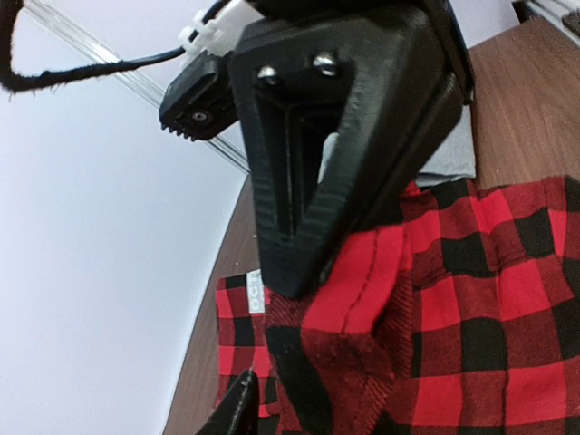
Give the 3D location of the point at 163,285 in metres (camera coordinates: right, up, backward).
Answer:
(-0.263, -0.114, -0.552)

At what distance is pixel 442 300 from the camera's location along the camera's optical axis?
0.224 metres

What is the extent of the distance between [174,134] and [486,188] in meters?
0.654

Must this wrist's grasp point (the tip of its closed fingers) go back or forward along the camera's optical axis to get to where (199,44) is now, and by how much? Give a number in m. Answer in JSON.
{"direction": "forward", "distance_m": 0.026}

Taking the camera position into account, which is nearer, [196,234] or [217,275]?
[217,275]

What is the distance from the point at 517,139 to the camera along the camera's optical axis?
24.5 cm

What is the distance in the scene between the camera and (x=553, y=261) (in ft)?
0.559

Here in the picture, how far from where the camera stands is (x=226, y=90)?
0.128 m

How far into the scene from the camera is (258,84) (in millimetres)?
84

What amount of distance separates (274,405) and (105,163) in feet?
1.775

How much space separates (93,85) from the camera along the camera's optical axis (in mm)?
533

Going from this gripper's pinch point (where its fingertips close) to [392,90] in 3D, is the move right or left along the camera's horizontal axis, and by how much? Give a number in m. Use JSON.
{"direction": "right", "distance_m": 0.019}

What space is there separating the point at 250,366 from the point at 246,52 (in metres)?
0.341

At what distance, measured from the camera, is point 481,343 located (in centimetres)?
17.6

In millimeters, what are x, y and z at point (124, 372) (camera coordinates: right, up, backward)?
(-309, -261, -442)

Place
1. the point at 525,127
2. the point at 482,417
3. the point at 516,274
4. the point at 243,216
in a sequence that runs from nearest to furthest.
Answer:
the point at 482,417 → the point at 516,274 → the point at 525,127 → the point at 243,216

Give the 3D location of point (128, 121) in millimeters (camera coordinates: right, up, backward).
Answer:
(-379, 234, -583)

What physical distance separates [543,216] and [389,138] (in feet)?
0.719

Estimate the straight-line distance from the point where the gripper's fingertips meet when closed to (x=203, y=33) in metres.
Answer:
0.148

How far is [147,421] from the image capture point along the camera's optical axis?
0.433m

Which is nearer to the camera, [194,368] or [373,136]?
[373,136]

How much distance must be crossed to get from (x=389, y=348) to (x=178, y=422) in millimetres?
496

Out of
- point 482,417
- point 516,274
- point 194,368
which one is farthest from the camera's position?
point 194,368

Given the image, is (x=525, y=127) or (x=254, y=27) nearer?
(x=254, y=27)

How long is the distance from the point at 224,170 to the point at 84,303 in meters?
0.451

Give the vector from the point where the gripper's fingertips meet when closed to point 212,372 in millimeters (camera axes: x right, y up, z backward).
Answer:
(-129, -166, -319)

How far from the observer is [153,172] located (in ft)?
1.974
